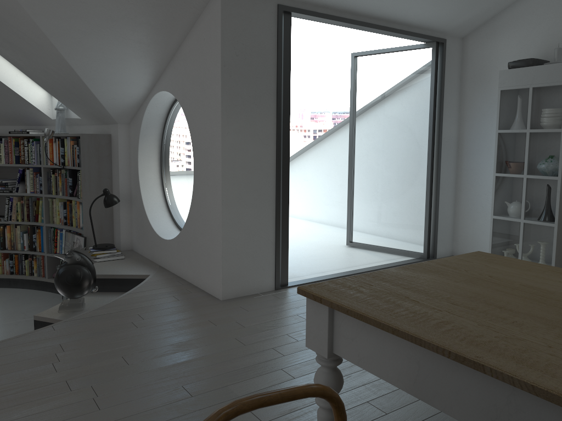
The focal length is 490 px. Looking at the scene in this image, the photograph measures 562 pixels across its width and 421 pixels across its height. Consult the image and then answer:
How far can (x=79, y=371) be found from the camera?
269 centimetres

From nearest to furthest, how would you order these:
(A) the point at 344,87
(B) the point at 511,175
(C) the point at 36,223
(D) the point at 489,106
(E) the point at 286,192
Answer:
(E) the point at 286,192
(B) the point at 511,175
(D) the point at 489,106
(C) the point at 36,223
(A) the point at 344,87

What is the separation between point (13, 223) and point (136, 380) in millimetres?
4739

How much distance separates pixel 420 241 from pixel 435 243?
834 inches

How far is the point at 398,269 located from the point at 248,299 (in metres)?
2.32

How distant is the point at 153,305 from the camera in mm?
3806

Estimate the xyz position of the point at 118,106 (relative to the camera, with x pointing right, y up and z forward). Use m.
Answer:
(-1.72, 0.95, 5.14)

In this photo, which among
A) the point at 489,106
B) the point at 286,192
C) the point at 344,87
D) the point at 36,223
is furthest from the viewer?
the point at 344,87

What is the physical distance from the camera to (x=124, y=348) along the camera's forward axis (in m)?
2.99

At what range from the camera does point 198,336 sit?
3202 millimetres

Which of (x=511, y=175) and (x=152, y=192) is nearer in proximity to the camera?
(x=511, y=175)

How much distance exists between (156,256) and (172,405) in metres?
2.88

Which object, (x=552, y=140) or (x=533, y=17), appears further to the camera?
(x=552, y=140)

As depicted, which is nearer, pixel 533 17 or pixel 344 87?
pixel 533 17

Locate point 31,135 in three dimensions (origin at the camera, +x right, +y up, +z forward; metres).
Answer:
(-3.18, 0.77, 6.21)

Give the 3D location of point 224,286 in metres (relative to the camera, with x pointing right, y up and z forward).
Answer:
(-0.46, -0.74, 3.94)

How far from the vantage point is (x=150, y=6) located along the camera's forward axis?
12.3ft

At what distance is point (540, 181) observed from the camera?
23515mm

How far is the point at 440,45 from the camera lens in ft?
17.2

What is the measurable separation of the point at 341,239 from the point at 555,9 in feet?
11.5

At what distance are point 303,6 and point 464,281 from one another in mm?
3132

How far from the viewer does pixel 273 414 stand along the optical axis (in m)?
2.29

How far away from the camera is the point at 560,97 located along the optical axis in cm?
2296
